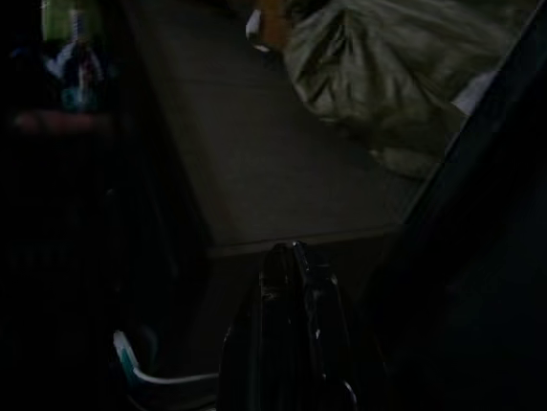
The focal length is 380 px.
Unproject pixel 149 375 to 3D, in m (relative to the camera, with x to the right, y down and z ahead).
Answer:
(-0.205, 0.281, 0.615)

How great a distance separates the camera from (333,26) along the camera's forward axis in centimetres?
62.2

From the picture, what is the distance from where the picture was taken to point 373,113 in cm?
61.6

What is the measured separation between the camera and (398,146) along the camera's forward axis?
689mm

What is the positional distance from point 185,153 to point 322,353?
22.39 inches

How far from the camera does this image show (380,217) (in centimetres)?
63.2

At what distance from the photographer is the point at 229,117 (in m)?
0.710

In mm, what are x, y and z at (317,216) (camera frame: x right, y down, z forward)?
(67, 18, 589)

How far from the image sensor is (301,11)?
2.145ft

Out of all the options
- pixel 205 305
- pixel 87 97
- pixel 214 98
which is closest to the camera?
pixel 205 305

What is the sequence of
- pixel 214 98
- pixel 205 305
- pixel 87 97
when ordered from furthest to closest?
1. pixel 87 97
2. pixel 214 98
3. pixel 205 305

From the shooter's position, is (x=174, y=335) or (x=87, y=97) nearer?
(x=174, y=335)

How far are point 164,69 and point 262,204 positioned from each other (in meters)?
0.396

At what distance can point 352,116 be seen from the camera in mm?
641

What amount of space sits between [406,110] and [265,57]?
1.477 ft

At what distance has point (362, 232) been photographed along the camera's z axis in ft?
1.954

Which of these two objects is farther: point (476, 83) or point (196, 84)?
point (196, 84)

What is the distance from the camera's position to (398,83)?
1.910 feet

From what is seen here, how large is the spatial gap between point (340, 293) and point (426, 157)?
675mm

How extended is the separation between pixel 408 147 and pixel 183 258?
0.445 m

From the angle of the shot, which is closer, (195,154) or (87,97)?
(195,154)

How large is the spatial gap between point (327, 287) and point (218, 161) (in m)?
0.551

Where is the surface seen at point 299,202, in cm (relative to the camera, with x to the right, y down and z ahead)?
(4.1, -0.4, 60.0)
